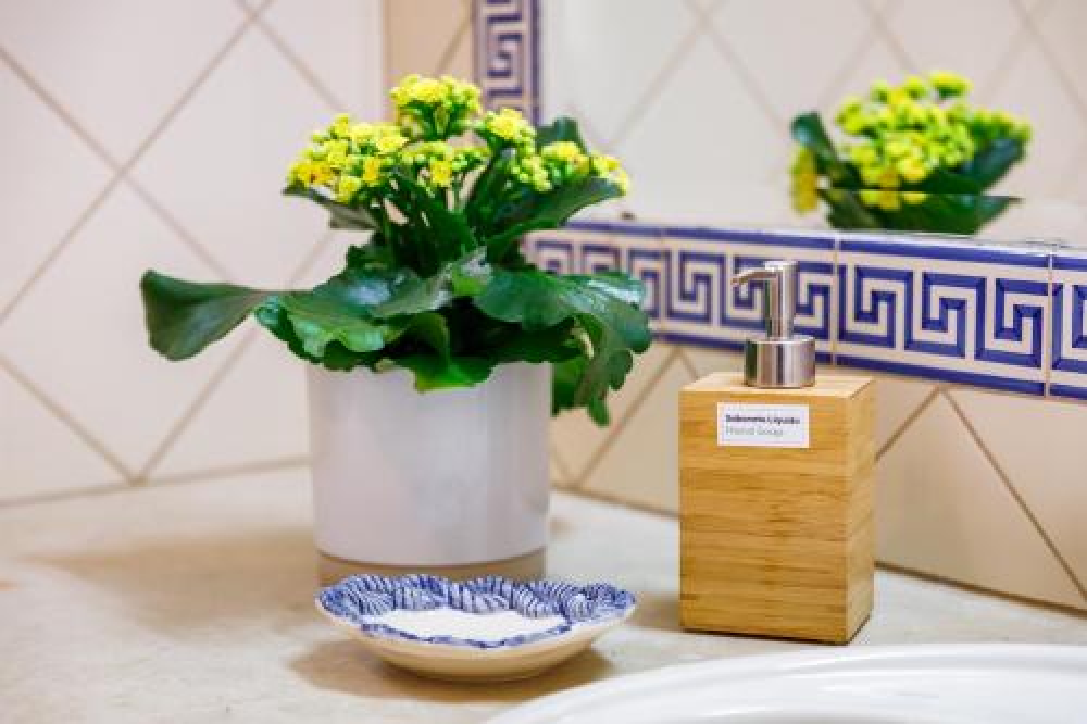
- the wooden soap dispenser bottle observed depth (feet): 4
- the kalanchoe plant at column 438, row 255 camera depth (feet): 4
- the yellow flower cluster at column 431, row 146 range from camera (feet): 4
- the pump nozzle distance from viewpoint (feet): 4
- the white ceramic pot at column 429, row 468 camera depth (feet): 4
